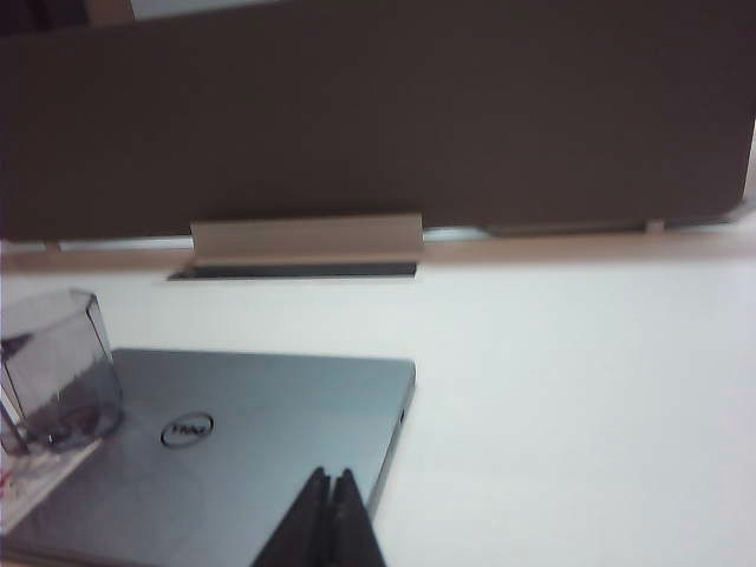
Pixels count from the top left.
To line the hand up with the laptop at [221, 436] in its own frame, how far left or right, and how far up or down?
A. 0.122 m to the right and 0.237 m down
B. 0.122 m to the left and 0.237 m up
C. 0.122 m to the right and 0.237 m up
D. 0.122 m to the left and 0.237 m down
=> D
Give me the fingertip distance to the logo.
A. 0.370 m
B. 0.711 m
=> A
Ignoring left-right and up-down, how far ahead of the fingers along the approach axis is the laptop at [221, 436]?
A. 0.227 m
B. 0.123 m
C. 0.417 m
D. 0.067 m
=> A
